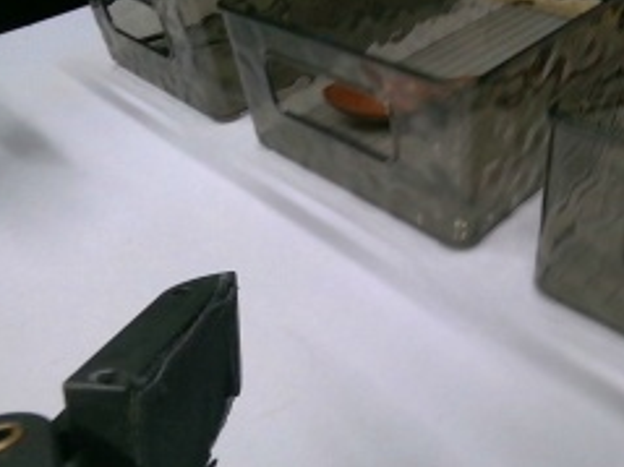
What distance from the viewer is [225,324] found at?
8.9cm

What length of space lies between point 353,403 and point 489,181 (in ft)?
0.330

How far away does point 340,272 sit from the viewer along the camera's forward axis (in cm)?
23.7

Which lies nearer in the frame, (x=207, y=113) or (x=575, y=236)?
(x=575, y=236)

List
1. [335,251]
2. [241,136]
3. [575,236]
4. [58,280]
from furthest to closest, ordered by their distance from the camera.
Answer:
[241,136] → [58,280] → [335,251] → [575,236]

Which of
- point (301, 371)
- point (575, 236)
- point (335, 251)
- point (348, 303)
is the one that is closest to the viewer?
point (575, 236)

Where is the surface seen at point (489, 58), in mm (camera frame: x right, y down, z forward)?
(115, -113, 362)

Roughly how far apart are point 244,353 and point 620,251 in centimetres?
13.7

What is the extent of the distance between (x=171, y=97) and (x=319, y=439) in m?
0.274

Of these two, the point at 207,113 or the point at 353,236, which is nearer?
the point at 353,236

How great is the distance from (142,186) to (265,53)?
10.1 centimetres

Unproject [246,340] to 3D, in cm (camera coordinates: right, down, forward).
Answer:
(-2.4, 4.1, 22.0)

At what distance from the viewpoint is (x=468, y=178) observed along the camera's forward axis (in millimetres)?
210

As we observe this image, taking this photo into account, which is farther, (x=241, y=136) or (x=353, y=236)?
(x=241, y=136)

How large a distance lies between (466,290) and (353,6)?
219 mm

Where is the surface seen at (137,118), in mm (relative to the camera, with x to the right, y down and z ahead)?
(-107, -71, 375)

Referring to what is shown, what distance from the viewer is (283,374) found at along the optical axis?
20.4cm

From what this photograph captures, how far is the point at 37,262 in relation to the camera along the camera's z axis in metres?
0.282

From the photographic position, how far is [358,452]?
17.5 centimetres

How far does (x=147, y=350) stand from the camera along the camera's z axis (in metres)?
0.071

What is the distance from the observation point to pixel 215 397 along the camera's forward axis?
86mm

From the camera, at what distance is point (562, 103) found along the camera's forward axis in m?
0.169

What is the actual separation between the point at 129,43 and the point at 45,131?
0.256ft
